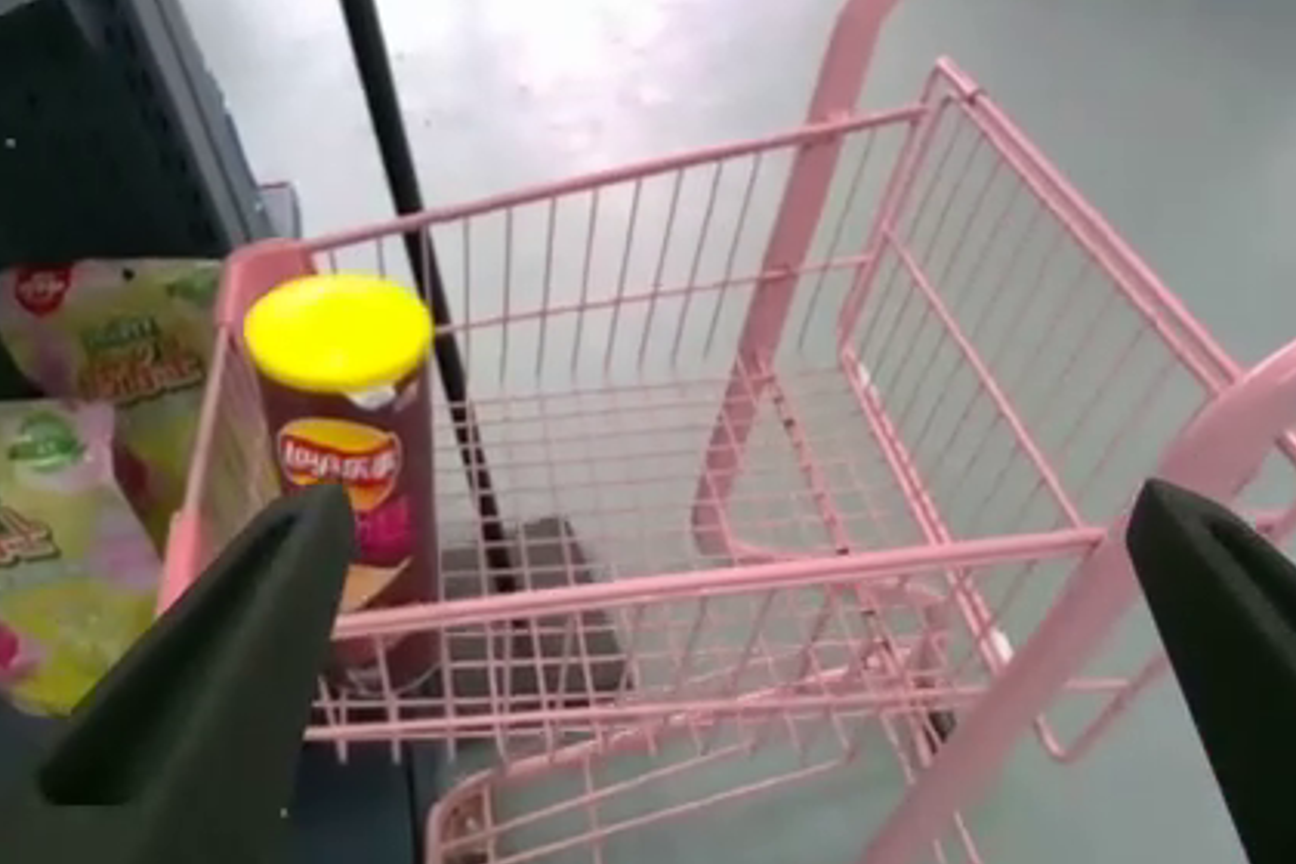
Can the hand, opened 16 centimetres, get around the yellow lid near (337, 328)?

yes

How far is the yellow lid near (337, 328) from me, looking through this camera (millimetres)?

Close to 378 millimetres.

